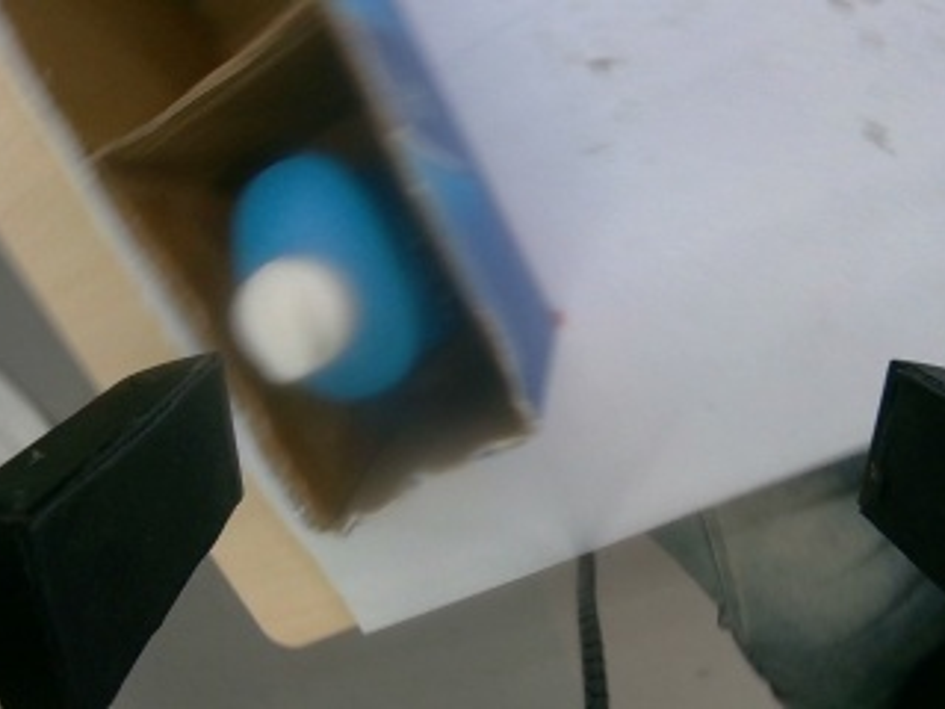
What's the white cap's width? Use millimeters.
35mm
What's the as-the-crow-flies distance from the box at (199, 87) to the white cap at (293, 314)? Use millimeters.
91mm
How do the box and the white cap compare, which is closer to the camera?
The white cap
